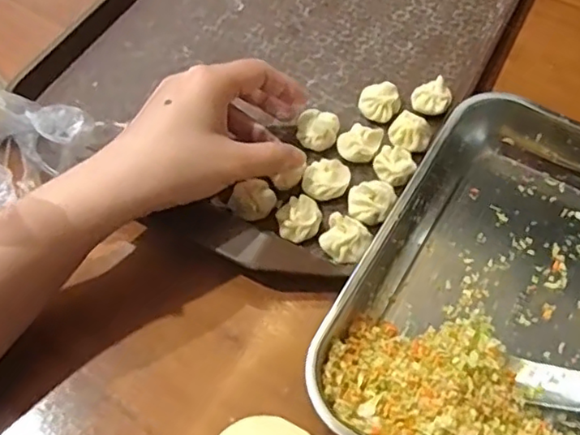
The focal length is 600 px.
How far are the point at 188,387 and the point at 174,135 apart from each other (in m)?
0.15

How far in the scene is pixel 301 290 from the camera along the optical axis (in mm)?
381

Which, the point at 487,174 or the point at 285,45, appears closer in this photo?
the point at 487,174

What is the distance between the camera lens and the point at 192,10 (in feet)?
1.67

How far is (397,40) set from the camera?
1.580 feet

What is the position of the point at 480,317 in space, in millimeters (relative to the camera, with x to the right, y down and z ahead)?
(119, 61, 366)

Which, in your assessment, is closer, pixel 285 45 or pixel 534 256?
pixel 534 256

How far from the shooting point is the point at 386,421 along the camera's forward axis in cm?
31.4

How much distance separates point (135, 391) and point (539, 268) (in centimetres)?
26.1

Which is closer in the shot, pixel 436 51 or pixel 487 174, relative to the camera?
pixel 487 174

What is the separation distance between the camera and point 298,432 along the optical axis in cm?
30.8

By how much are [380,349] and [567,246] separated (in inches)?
5.92

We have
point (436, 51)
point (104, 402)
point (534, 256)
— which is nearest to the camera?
point (104, 402)

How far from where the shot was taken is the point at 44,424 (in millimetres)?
350

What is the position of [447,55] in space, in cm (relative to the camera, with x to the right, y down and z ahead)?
(13.0, -13.2, 47.4)

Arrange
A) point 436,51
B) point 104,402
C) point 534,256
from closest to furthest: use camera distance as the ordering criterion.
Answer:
1. point 104,402
2. point 534,256
3. point 436,51

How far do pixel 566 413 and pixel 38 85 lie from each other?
0.42m

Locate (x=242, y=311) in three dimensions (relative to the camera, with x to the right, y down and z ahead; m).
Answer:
(-0.027, 0.057, 0.378)

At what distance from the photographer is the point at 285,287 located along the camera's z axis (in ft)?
1.25

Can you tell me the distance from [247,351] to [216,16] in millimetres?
285

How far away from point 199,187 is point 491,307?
193 mm

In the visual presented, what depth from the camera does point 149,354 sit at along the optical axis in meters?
0.37

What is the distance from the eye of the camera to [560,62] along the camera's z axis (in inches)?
18.85
